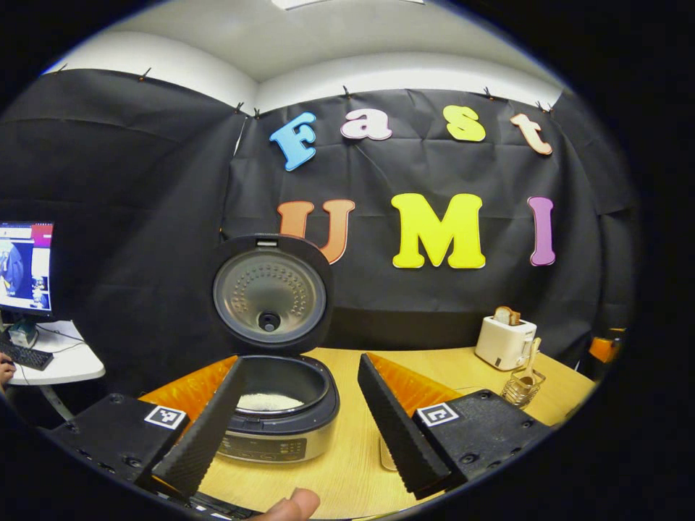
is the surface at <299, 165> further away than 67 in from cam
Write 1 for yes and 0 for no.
0
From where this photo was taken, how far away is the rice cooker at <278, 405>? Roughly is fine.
11 in
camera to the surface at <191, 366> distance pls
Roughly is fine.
29 in
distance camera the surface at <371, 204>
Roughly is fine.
31 in
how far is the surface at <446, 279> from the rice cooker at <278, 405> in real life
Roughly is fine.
25 in
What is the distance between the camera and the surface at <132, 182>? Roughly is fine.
20 in
